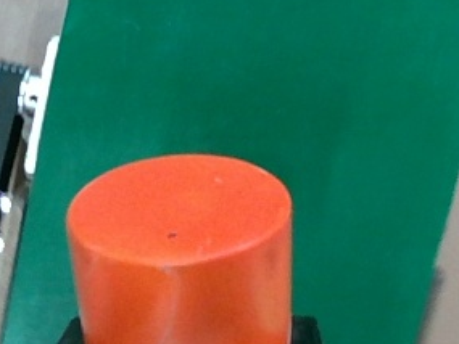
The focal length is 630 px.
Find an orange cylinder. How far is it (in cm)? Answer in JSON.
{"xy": [181, 240], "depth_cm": 11.4}
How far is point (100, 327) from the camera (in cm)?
12.0
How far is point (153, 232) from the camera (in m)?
0.12
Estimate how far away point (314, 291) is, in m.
0.23
